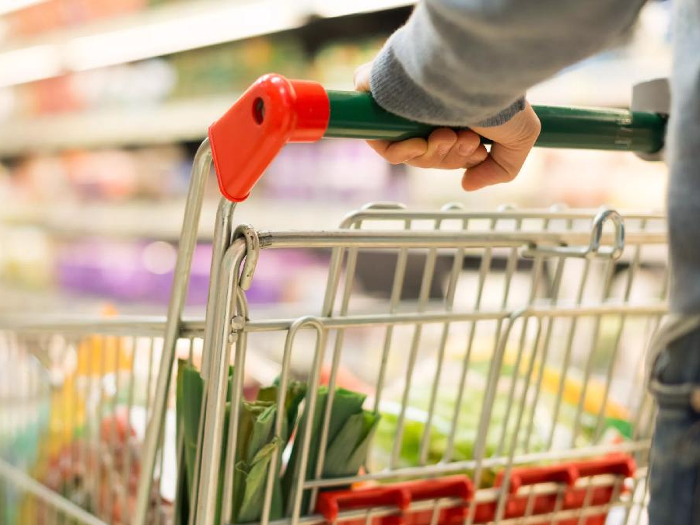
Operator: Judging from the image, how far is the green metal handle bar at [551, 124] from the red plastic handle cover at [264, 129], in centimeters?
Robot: 23.8
